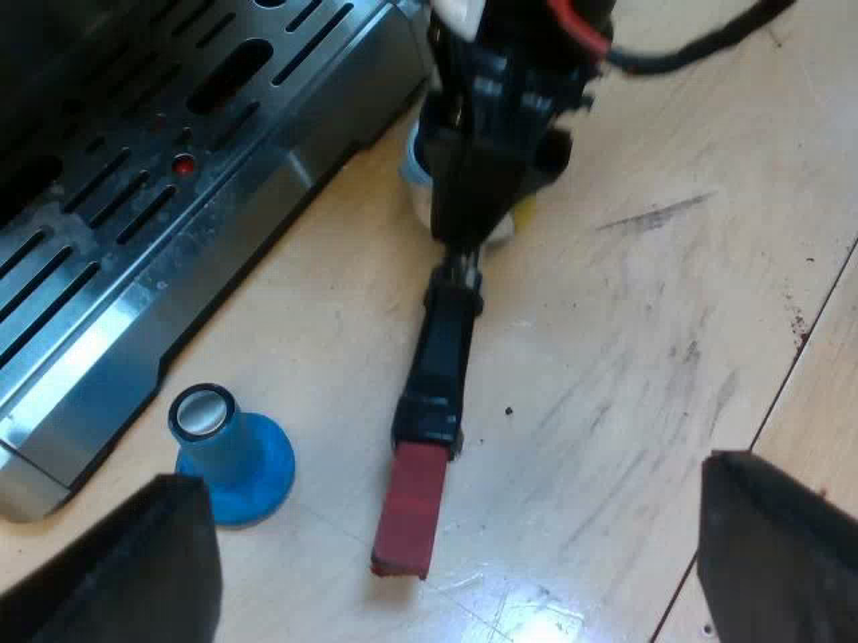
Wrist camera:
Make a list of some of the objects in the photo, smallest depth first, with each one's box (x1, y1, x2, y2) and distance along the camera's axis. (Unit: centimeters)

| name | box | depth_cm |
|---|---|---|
| blue plastic stand | [170, 387, 295, 526] | 33.3 |
| metal drip tray | [0, 0, 429, 520] | 37.7 |

